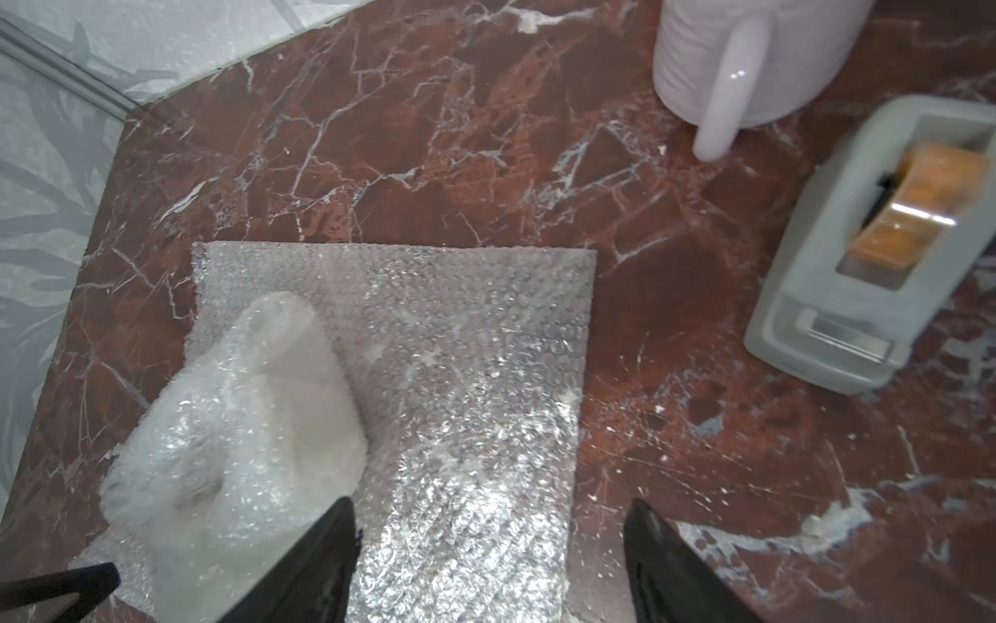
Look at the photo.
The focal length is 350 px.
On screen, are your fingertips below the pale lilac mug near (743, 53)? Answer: Yes
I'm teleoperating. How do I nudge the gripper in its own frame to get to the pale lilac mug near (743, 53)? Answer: Right: 11.1 cm, up: 11.5 cm and forward: 12.2 cm
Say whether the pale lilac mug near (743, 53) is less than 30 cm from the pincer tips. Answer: Yes
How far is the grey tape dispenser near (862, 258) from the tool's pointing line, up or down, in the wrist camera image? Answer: Up: 4.0 cm
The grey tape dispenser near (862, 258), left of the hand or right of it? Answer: Right
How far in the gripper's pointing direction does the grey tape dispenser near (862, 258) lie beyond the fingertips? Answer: 8.6 cm
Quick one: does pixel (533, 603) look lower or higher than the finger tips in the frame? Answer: Lower
